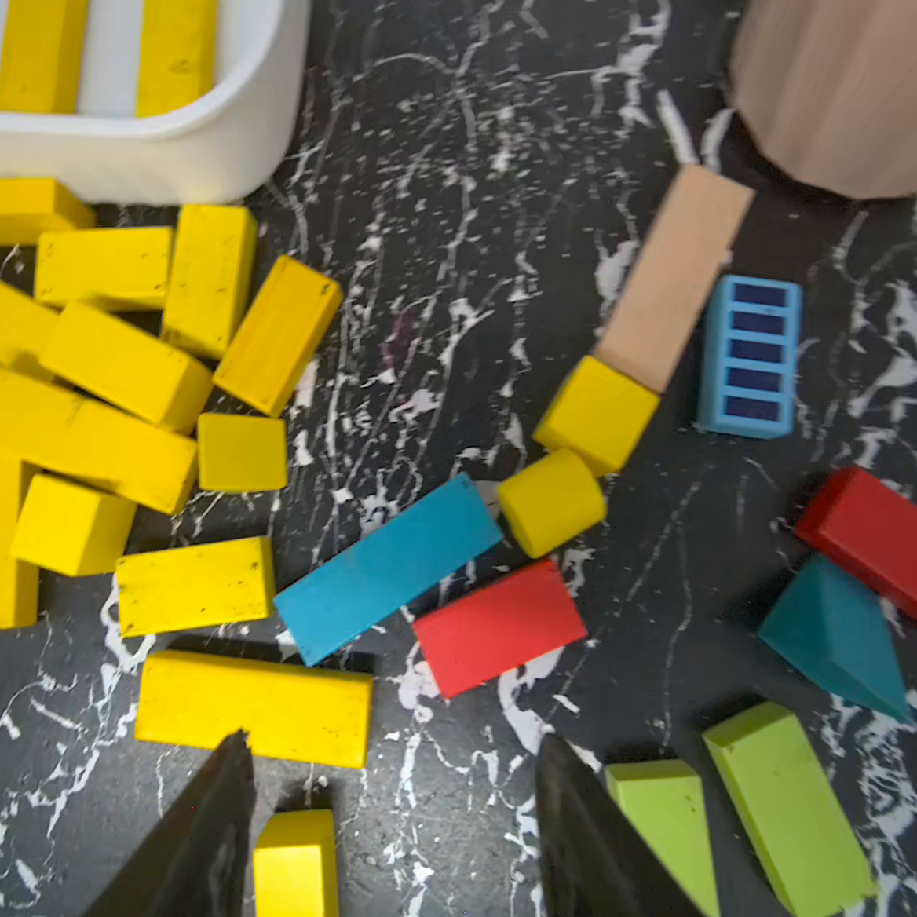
which closer to hand, the red block at [880, 537] or the blue bar at [378, 576] - the blue bar
